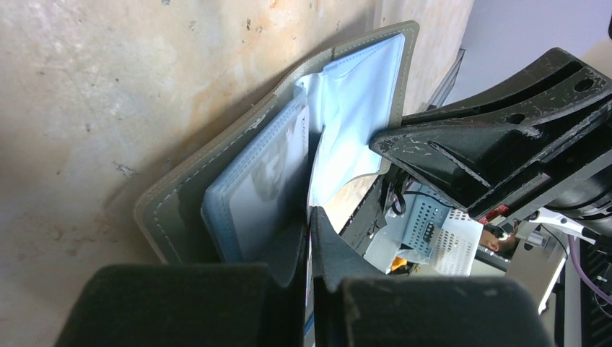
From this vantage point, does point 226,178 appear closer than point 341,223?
Yes

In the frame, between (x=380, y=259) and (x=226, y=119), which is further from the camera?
(x=380, y=259)

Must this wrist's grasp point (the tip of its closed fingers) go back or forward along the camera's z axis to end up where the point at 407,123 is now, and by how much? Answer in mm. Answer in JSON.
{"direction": "forward", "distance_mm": 52}

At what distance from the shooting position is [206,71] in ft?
0.28

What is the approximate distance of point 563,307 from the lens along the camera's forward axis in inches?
169.16

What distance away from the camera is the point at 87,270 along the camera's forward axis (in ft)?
0.25

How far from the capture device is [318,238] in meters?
0.10

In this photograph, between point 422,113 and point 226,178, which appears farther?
point 422,113

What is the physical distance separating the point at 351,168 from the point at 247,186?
114mm

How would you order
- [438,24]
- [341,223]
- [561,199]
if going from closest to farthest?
[561,199]
[341,223]
[438,24]

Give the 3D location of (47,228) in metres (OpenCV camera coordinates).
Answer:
(-0.055, 0.011, 0.064)

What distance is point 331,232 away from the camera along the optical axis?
109mm

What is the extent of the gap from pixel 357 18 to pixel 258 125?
90 millimetres

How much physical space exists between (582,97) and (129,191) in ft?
0.68

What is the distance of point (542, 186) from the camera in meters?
0.18

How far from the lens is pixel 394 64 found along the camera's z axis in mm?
166

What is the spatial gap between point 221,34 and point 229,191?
4.4cm

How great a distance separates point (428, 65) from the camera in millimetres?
354

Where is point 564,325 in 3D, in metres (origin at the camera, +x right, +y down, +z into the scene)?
(3.351, 2.007, 4.076)

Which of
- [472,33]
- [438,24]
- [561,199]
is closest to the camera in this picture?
[561,199]

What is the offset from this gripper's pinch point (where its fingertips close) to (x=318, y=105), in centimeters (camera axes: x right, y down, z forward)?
(0.3, -4.8, -1.7)

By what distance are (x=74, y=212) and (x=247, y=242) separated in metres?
0.05

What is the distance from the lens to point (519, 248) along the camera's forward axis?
98.5 centimetres

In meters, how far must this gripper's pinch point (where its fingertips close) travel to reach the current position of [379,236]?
0.34

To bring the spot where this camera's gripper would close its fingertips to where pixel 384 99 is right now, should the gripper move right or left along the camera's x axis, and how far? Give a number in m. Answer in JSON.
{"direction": "right", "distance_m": 0.042}

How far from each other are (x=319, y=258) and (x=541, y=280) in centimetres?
106.9

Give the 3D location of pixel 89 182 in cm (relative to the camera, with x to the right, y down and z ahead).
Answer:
(-4.9, 0.2, 6.9)
